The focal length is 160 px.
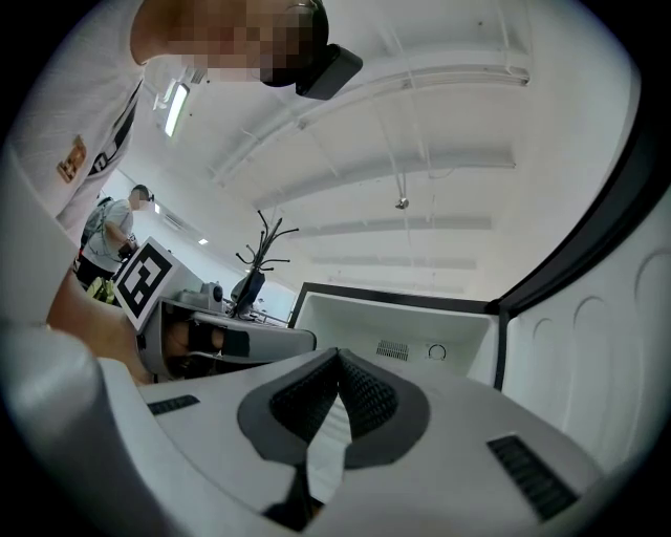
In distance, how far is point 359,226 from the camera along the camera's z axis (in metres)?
3.978

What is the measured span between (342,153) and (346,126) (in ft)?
1.666

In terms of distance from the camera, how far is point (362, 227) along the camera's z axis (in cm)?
395.8

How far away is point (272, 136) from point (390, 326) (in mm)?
3294

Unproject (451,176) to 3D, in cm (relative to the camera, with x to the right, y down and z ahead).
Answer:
(206.0, -162.6, 226.7)

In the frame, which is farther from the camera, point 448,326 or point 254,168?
point 254,168

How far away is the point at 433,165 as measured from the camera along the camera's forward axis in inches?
85.84

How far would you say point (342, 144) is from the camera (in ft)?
7.891

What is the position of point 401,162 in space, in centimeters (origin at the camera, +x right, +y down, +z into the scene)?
(114.7, -188.3, 243.4)

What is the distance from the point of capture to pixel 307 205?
12.394 feet

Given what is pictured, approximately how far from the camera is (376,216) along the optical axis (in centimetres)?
358.7

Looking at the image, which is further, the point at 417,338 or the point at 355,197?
the point at 355,197

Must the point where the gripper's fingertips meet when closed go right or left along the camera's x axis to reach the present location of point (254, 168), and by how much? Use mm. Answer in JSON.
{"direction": "left", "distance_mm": 1892}

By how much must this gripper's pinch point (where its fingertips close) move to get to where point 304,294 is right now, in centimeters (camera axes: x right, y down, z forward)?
(-9.8, 3.6, 39.4)

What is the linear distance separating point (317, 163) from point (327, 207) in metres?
1.110

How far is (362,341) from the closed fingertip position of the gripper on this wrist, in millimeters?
412

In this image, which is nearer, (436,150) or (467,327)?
(467,327)

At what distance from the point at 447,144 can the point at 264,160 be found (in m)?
3.506

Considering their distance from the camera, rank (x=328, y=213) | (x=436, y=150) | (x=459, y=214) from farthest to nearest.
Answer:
(x=328, y=213) → (x=459, y=214) → (x=436, y=150)

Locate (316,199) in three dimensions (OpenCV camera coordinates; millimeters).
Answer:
(-501, -1599, 3595)

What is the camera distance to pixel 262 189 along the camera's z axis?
140.20 inches

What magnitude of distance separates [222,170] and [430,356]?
4.767 meters

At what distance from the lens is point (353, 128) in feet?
6.947

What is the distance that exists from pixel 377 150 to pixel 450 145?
1235 mm

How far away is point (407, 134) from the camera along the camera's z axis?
2001 mm

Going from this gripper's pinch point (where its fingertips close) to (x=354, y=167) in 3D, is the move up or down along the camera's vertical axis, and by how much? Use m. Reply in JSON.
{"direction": "up", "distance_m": 1.960}

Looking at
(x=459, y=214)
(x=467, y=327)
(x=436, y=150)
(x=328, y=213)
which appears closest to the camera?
(x=467, y=327)
